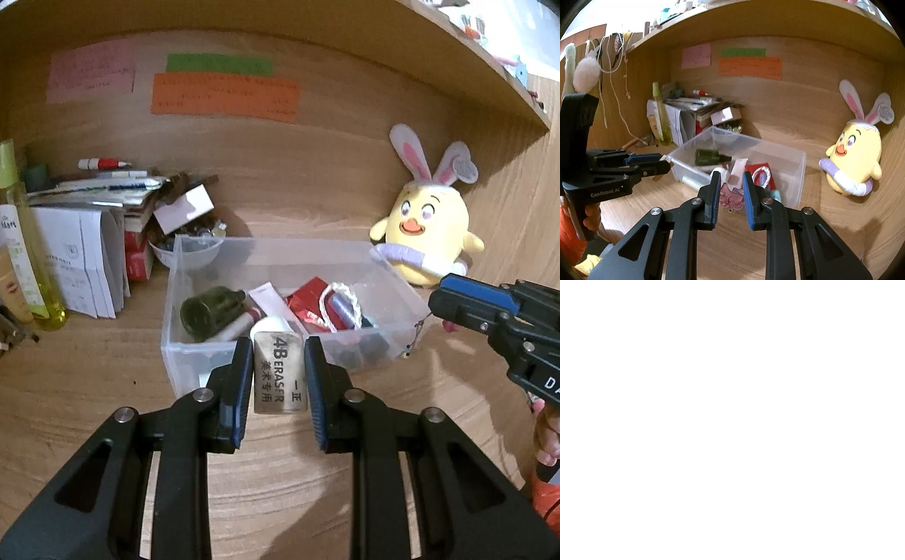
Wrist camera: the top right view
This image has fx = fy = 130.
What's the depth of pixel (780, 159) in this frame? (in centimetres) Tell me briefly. The camera sees pixel (780, 159) at a depth of 31 centimetres.
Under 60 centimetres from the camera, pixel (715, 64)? yes
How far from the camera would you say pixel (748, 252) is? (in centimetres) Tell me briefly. The range from the camera to pixel (748, 252) is 16 centimetres.
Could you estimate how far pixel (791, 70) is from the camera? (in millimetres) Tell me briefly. From the viewpoint of this photo, pixel (791, 70) is 295 millimetres away.
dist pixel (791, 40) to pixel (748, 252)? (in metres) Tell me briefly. The actual distance between pixel (791, 40) and pixel (748, 252) is close to 0.48 metres.
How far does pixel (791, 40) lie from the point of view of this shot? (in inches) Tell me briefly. The distance from the camera to pixel (791, 40) is 10 inches.
